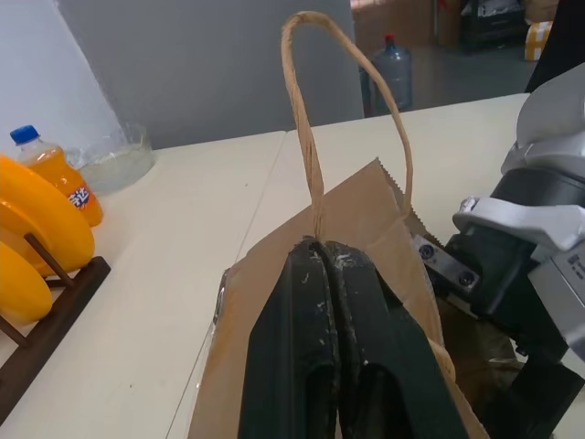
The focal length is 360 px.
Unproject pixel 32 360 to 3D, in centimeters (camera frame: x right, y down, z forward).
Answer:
(-23.6, 12.6, 32.6)

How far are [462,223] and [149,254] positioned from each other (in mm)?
367

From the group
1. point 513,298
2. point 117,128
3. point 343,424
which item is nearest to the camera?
point 343,424

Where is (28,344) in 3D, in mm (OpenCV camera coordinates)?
(-245, 114, 334)

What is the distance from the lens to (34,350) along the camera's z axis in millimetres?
330

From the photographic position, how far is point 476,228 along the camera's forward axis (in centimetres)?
16.4

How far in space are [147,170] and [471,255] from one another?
60.5 centimetres

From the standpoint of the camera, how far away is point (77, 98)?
690mm

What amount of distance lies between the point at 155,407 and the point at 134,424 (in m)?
0.02

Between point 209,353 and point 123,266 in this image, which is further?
point 123,266

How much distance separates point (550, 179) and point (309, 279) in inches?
5.60

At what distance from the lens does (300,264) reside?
0.08m

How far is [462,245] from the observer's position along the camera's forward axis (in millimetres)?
163

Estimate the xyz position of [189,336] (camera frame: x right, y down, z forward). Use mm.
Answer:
(-92, 101, 321)

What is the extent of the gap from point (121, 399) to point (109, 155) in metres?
0.54

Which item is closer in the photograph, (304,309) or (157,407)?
(304,309)

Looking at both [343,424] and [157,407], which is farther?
[157,407]

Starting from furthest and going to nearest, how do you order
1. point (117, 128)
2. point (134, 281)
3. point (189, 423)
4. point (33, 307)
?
point (117, 128) > point (134, 281) > point (33, 307) > point (189, 423)

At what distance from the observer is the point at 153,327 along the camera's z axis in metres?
0.34

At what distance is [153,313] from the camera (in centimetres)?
35.4

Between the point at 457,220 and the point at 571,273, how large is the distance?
5.3 cm

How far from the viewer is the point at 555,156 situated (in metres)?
0.16

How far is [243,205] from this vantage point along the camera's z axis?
1.559ft
